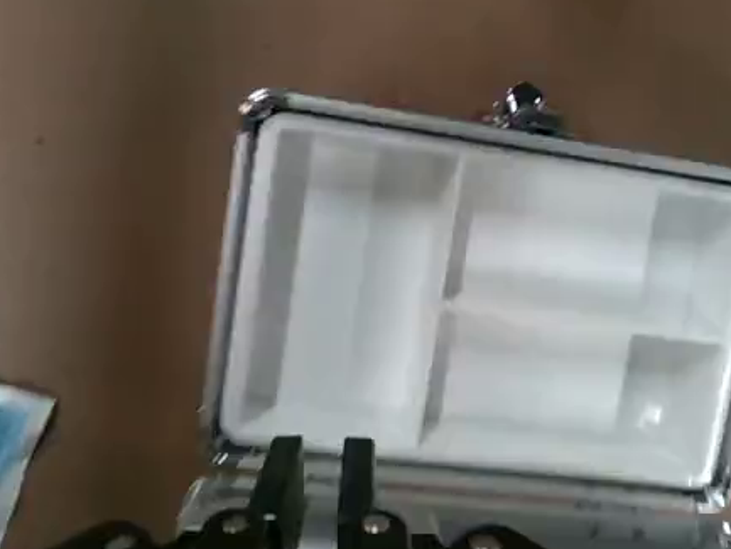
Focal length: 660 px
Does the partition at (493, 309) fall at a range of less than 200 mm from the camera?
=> nope
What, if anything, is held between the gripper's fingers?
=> Nothing appears to be held
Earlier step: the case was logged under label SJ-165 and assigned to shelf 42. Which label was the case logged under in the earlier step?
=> The case was logged under label SJ-165.
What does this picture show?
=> An open, empty case with a white divided interior and silver edges lies on a brown surface, with black gripper fingers at the bottom and part of a white-and-blue item at the left edge.
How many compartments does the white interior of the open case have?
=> Three compartments
